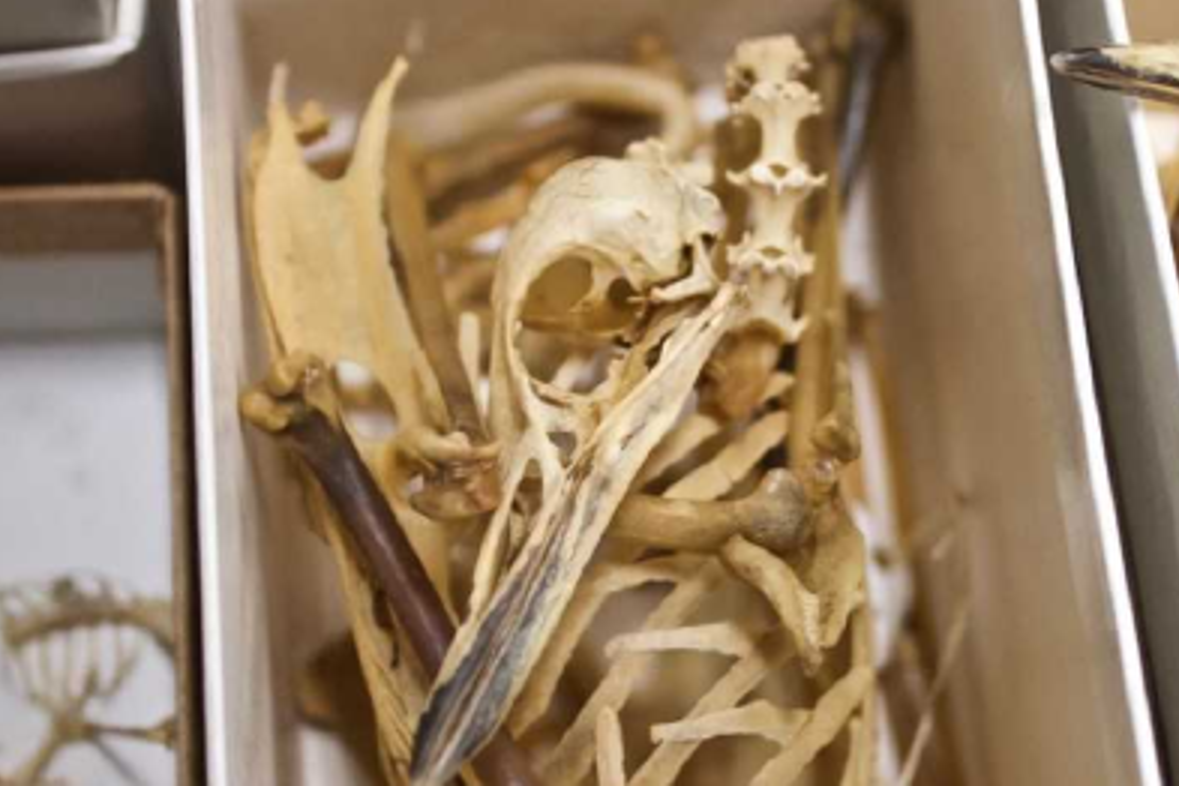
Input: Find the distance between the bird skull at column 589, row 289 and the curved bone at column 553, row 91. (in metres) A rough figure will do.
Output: 0.09
